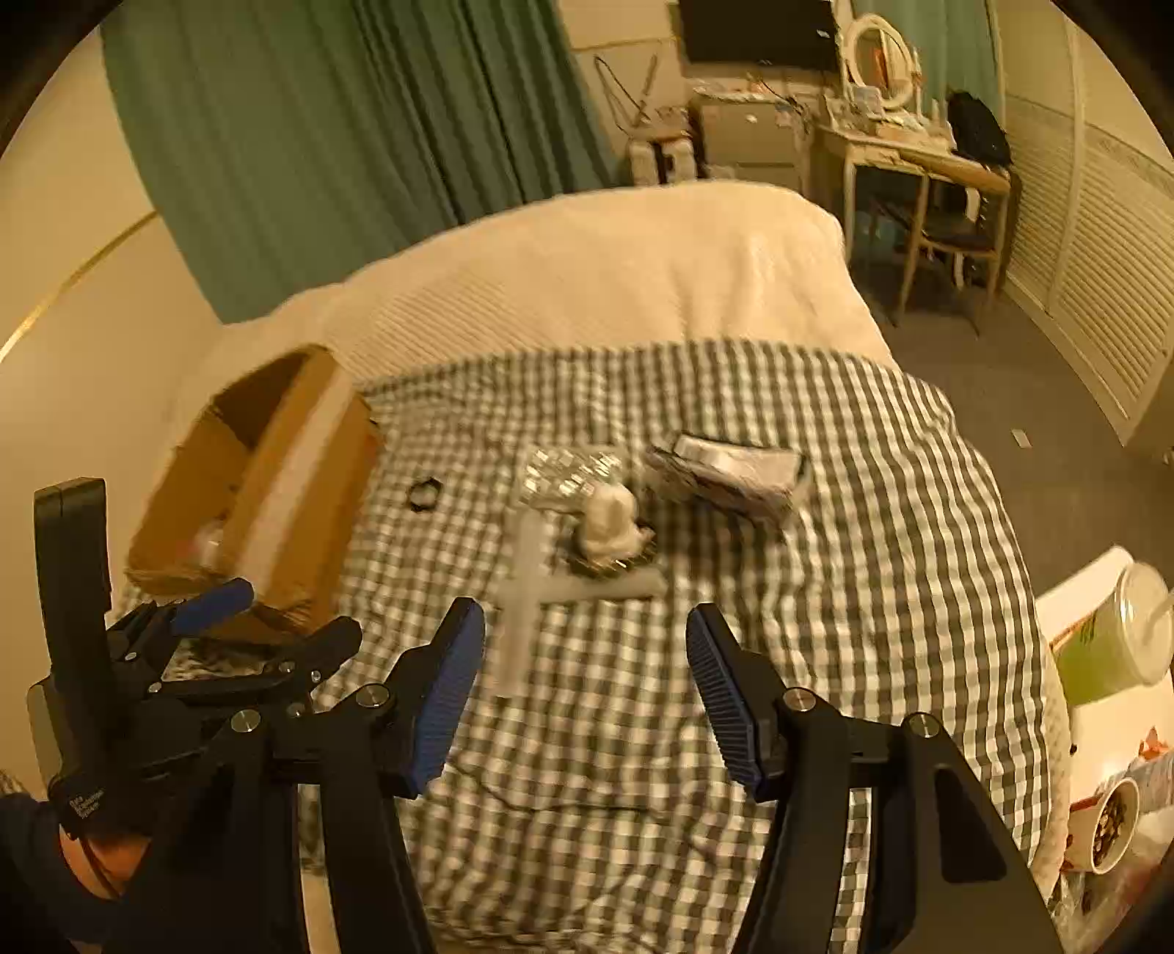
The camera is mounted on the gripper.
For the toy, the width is 4.8 cm.
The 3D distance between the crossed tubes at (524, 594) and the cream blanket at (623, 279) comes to 38.9 cm.
